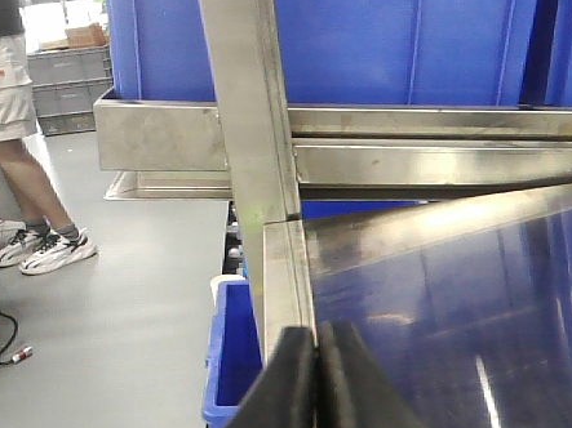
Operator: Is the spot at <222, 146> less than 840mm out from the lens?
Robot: Yes
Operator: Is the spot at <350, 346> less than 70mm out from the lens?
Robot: No
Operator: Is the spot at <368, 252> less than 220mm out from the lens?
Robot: No
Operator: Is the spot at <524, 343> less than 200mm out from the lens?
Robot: No
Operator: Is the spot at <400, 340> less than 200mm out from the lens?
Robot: No
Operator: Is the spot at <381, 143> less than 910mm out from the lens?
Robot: Yes
